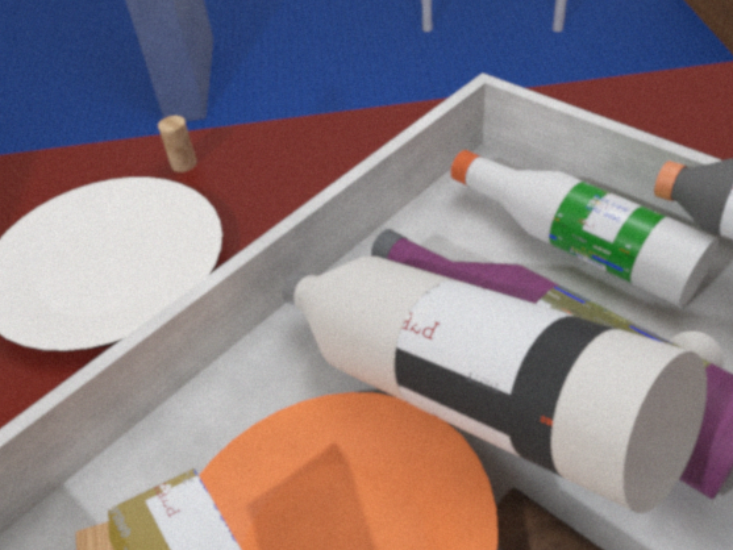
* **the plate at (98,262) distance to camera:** 68.9 centimeters.
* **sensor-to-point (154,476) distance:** 52.8 centimeters.
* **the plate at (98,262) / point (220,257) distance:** 11.6 centimeters.
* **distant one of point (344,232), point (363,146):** Point (363,146).
